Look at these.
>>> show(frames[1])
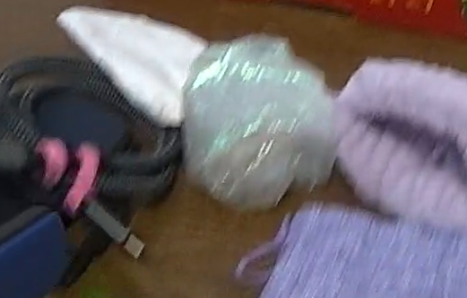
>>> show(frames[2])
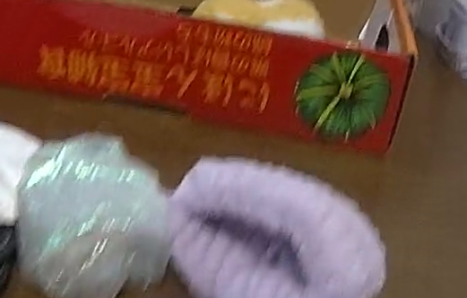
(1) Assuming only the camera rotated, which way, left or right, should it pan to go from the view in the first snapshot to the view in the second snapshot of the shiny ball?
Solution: Right
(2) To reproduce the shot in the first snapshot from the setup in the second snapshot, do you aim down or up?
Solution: Down
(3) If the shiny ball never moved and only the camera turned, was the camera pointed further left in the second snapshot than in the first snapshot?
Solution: No
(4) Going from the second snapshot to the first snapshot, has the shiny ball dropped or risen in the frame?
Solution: Risen
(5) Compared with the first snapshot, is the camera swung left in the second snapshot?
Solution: No
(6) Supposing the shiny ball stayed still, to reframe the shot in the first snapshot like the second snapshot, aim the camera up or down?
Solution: Up
